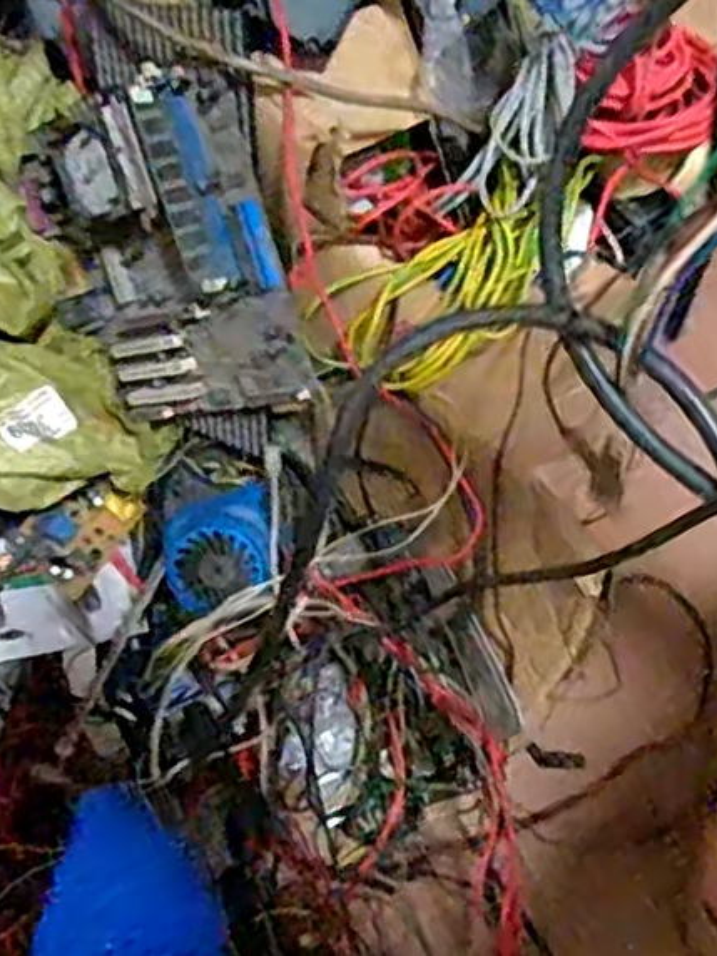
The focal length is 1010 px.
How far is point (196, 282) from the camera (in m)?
0.727
